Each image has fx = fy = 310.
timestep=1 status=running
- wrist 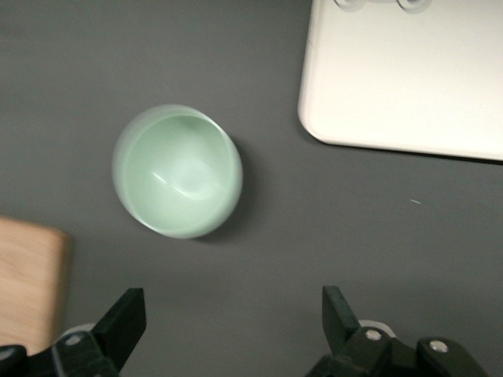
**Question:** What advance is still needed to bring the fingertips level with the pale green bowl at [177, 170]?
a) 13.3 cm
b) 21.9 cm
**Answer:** b

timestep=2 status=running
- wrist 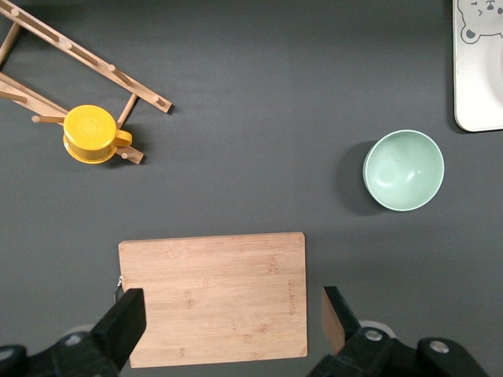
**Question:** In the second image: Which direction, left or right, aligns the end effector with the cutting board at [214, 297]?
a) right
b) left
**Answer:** b

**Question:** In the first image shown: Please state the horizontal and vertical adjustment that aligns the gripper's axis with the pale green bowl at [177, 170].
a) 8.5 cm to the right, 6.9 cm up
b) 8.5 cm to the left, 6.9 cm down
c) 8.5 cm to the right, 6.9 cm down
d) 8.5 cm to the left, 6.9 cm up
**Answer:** d

